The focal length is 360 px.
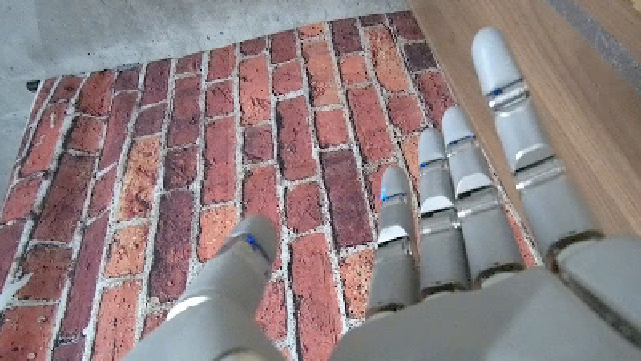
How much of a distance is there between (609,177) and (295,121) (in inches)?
20.12

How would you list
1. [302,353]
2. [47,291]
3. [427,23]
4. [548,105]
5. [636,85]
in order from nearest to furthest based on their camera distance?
[636,85]
[548,105]
[302,353]
[47,291]
[427,23]

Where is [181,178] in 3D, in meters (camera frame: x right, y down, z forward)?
(-0.229, 0.000, 0.662)

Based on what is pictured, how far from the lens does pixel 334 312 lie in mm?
459

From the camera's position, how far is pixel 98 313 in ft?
1.799

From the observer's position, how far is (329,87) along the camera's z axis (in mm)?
722

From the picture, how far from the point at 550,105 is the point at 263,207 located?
0.421 metres

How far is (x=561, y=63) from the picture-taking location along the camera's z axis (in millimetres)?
329

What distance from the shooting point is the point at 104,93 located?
2.827 ft

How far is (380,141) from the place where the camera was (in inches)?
24.21

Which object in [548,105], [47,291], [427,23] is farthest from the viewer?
[427,23]

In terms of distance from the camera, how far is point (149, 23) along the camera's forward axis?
2.963ft

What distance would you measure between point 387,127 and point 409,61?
0.177 meters

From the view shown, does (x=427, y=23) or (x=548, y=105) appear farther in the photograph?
(x=427, y=23)

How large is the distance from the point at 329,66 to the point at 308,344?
51.2 centimetres

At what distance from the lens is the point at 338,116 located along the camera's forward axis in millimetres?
673

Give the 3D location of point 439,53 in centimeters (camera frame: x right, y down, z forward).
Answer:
(23.4, -22.5, 67.8)

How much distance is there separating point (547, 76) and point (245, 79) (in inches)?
23.09

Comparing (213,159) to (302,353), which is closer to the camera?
(302,353)

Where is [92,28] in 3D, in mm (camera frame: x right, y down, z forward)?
(-481, -299, 900)

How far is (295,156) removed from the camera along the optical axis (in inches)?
25.04

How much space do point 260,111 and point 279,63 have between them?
0.133 meters

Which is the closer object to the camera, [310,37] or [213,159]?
[213,159]
